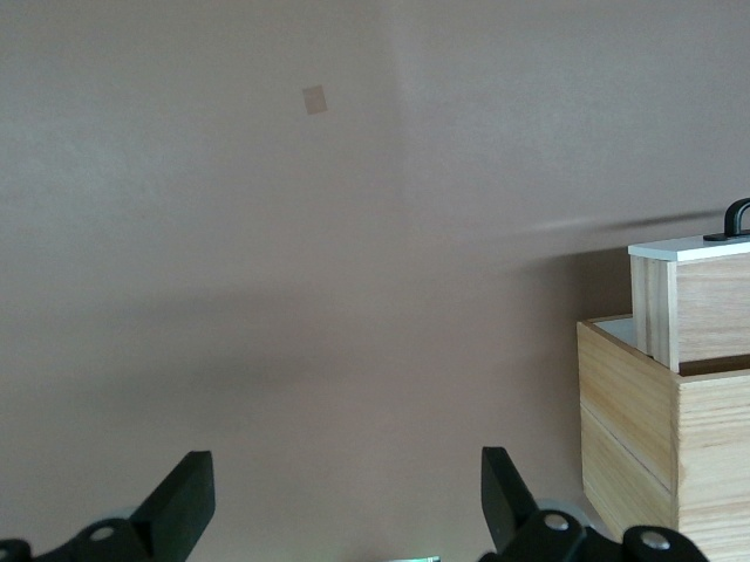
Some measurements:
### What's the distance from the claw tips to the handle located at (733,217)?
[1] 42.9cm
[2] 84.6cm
[1] 42.9cm

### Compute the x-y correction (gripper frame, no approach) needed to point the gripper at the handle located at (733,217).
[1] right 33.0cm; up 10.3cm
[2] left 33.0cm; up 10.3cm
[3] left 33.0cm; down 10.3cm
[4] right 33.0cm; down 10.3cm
[1] right 33.0cm; up 10.3cm

